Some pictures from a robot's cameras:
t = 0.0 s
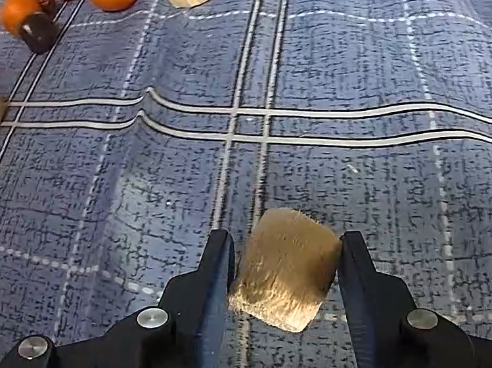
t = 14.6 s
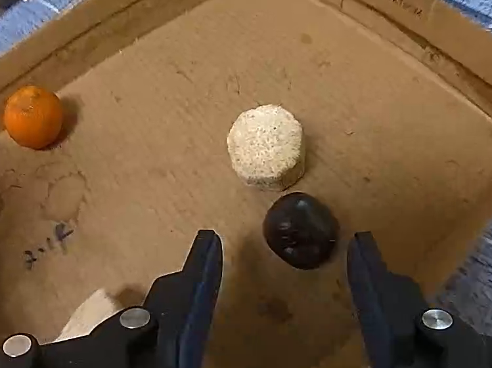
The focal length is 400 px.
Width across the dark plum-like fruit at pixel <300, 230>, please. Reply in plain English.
The real-world width of the dark plum-like fruit at pixel <300, 230> is close to 1.1 in.
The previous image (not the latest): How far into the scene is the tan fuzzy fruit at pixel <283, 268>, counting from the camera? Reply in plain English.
The distance between the lens and the tan fuzzy fruit at pixel <283, 268> is 4.1 in.
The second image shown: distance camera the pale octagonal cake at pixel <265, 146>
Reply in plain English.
The pale octagonal cake at pixel <265, 146> sits 5.8 in from the camera.
